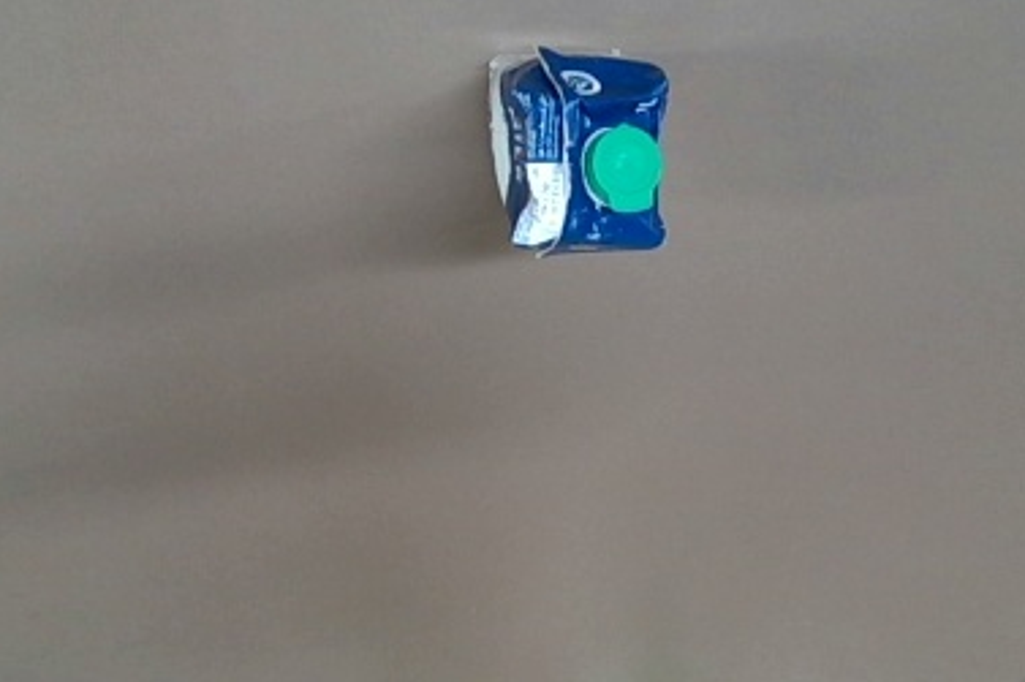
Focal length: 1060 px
Q1. What's the green round cap's width? [mm]
A1. 32

Q2. What distance separates the green round cap from the camera? [mm]
A2. 427

